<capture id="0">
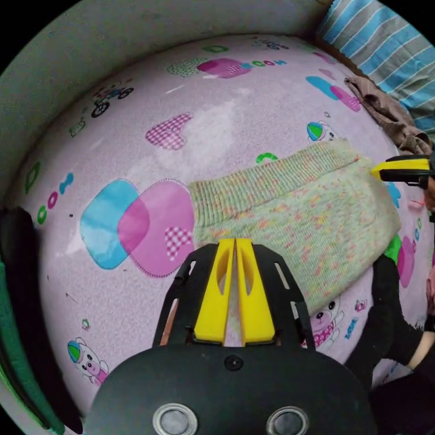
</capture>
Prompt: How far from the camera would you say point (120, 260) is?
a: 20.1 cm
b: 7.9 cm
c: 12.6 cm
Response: a

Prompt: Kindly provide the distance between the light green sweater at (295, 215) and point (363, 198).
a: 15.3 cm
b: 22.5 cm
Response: a

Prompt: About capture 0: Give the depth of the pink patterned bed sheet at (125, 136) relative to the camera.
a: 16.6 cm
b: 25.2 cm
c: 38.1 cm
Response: b

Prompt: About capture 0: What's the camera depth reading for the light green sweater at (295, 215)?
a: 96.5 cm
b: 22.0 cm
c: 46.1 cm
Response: b

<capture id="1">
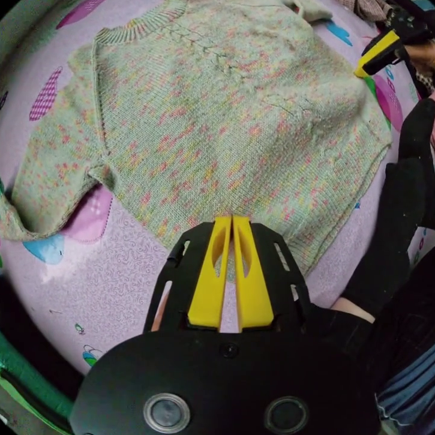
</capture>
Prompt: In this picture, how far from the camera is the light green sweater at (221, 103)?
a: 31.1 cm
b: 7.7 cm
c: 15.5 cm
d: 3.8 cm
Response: c

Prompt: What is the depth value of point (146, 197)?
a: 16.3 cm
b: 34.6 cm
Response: a

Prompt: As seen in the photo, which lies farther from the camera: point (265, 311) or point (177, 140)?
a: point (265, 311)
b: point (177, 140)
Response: b

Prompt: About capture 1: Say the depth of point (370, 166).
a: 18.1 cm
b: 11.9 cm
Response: a

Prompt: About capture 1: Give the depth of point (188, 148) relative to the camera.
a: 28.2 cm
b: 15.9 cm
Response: b

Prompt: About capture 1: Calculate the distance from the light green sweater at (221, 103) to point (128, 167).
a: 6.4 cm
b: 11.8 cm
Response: b

